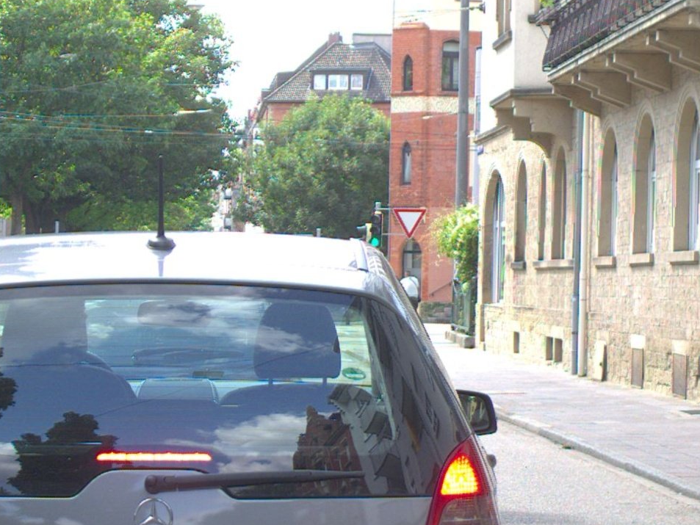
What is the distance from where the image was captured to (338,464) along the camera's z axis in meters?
5.77

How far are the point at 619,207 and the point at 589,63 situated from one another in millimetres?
3093

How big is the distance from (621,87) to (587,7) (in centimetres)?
518

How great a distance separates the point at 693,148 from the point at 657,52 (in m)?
1.32

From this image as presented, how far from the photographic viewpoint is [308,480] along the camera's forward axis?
5.47 metres

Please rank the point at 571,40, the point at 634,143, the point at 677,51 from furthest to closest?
the point at 571,40 → the point at 634,143 → the point at 677,51

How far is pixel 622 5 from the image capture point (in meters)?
33.9

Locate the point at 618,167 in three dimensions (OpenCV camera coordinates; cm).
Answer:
(413, -144, 3897)

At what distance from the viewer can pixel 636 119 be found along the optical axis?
3726 cm

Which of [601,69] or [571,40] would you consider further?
[571,40]

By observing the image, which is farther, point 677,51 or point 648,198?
point 648,198

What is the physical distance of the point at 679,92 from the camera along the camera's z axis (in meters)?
33.6

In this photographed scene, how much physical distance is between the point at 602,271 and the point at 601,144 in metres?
2.08

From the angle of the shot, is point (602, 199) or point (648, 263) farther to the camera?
point (602, 199)

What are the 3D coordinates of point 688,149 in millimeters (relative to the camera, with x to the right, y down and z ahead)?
(4430, -1467, 33135)

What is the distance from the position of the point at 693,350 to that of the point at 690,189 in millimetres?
2168

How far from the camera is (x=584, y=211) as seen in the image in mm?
43352

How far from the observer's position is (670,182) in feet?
116

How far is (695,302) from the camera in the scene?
3237 cm

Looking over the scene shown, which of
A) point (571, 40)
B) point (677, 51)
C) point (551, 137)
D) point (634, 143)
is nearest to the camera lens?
point (677, 51)

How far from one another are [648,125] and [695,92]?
11.6ft

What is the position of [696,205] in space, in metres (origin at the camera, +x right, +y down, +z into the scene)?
(4.45, -0.73, 32.53)

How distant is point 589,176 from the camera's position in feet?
142
